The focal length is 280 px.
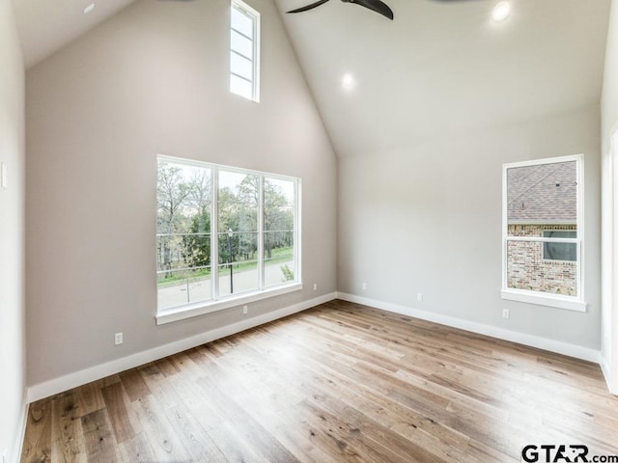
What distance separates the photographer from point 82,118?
2.59 m

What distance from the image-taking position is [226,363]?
3016mm

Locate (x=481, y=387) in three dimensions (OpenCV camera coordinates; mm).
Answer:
(1621, 1466, 2586)

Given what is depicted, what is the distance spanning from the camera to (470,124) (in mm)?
3836

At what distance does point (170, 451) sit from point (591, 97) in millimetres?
5138

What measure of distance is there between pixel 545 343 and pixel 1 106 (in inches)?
210

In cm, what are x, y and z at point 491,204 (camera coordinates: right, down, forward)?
(249, -37, 375)

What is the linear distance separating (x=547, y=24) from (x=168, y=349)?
207 inches

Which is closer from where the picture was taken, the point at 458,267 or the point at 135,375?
the point at 135,375

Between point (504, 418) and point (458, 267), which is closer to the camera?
point (504, 418)

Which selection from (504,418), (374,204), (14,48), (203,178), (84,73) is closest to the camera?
(14,48)

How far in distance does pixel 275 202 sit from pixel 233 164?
0.99 m

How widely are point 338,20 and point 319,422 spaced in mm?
4623

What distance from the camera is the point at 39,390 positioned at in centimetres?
237

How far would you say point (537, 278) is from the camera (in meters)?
3.49

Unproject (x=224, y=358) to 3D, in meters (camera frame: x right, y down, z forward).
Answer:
(-0.96, 1.44, 3.12)

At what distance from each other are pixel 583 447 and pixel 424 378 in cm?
112

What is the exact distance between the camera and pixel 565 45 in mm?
2807

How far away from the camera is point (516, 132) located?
3557 millimetres

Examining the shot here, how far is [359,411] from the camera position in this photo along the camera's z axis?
2252mm

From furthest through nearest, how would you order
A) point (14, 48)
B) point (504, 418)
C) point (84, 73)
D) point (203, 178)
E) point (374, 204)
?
point (374, 204), point (203, 178), point (84, 73), point (504, 418), point (14, 48)

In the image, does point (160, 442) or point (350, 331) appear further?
point (350, 331)

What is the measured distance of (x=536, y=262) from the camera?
3508 mm
